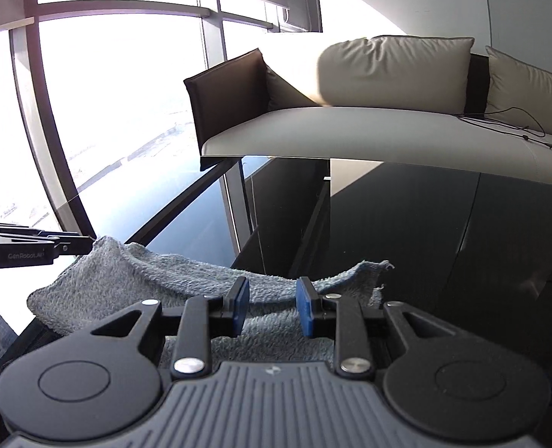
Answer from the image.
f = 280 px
**Question:** depth from camera for point column 231, row 218
[A] 150cm
[B] 322cm
[C] 70cm
[D] 33cm
**Answer:** D

**Question:** Say which is nearer to the lens: point column 378, row 58 or point column 352, row 163.
[A] point column 378, row 58
[B] point column 352, row 163
**Answer:** B

**Question:** Depth to point column 113, row 63, please.
[A] 185cm
[B] 113cm
**Answer:** B

